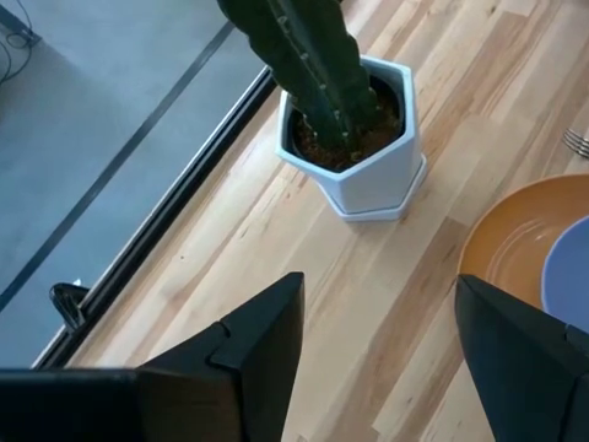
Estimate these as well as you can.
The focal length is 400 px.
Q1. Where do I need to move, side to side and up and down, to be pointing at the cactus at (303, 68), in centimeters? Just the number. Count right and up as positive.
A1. -4.5, 6.4

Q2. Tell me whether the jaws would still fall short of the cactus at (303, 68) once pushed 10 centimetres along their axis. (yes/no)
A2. Yes.

